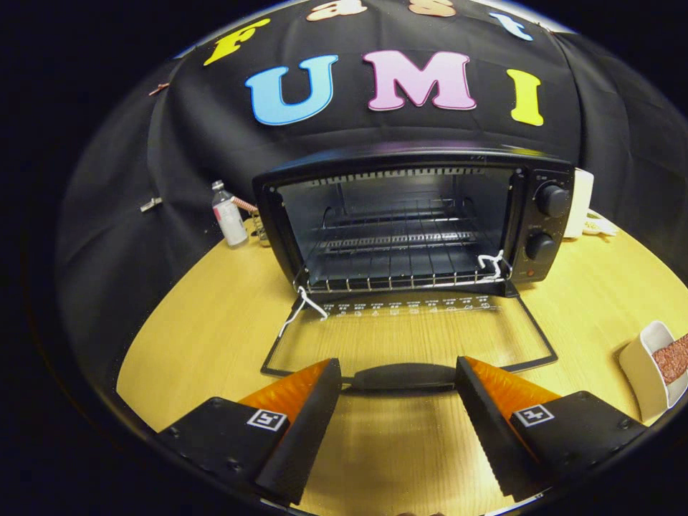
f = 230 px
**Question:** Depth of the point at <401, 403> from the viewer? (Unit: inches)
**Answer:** 6.2

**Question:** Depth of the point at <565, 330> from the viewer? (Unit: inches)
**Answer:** 6.3

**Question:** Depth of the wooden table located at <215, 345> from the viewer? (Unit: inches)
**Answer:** 10.7

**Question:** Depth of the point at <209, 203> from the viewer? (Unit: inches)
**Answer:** 29.8

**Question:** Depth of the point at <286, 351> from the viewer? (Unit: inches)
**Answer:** 9.5

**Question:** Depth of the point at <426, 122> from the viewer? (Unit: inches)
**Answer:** 23.2

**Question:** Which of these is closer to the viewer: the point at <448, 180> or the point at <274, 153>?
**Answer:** point at <448, 180>

